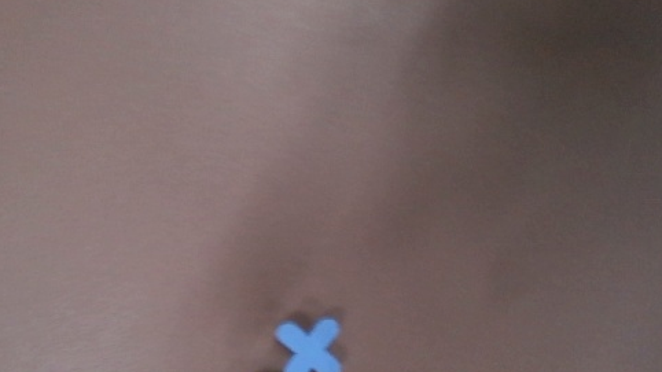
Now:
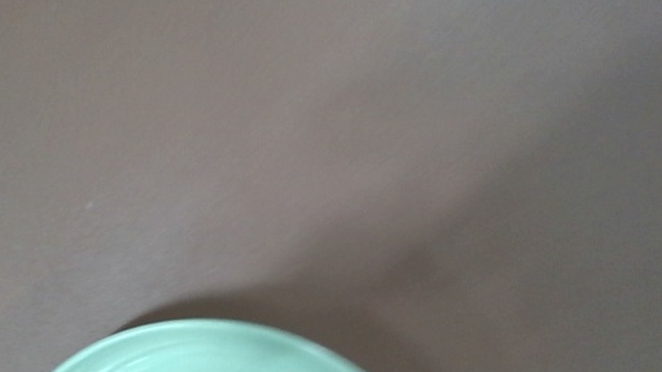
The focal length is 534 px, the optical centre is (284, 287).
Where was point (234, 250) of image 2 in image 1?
out of view
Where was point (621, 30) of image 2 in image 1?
out of view
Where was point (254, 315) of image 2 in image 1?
out of view
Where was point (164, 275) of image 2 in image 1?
out of view
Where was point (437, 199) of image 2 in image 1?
out of view
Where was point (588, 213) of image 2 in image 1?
out of view
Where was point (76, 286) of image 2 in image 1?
out of view
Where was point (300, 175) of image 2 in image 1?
out of view
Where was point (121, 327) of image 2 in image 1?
out of view
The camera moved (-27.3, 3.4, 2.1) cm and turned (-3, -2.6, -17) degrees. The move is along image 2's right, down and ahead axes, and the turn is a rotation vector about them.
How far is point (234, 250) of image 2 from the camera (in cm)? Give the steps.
Match in image 1: out of view, so can't triangulate
Estimated depth ≈ 22.8 cm
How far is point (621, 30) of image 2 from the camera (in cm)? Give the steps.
Match in image 1: out of view, so can't triangulate
Estimated depth ≈ 19.8 cm
